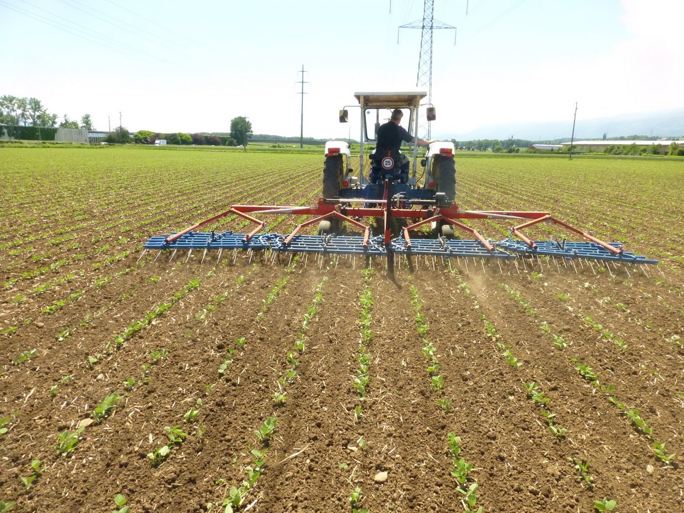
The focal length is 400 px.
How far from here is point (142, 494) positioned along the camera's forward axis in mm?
2082

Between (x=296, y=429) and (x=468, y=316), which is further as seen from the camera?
(x=468, y=316)

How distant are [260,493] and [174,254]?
3902mm

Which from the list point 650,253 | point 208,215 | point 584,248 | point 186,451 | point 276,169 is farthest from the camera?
point 276,169

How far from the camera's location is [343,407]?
2.75 metres

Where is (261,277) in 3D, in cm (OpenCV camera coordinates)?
(-98, 26, 495)

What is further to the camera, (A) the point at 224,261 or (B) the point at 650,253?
(B) the point at 650,253

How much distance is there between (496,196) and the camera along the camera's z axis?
520 inches

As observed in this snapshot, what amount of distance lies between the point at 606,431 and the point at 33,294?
546 cm

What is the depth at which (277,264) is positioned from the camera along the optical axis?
17.4 ft

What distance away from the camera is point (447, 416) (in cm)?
266

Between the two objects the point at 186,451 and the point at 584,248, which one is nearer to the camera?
the point at 186,451

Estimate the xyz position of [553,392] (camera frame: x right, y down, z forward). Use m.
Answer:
(1.51, 0.97, 2.88)

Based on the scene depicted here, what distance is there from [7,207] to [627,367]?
12.1m

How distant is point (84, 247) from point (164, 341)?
3.86 m

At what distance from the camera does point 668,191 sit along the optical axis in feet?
51.5

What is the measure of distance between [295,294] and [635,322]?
3425 millimetres

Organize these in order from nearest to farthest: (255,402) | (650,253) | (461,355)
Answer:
(255,402)
(461,355)
(650,253)

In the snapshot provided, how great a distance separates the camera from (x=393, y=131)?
661 cm

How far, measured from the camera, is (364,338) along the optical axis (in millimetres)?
3607

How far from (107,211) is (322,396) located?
8632 mm

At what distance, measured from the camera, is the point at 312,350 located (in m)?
3.41

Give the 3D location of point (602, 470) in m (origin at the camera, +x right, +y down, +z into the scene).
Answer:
(1.44, 1.18, 2.23)
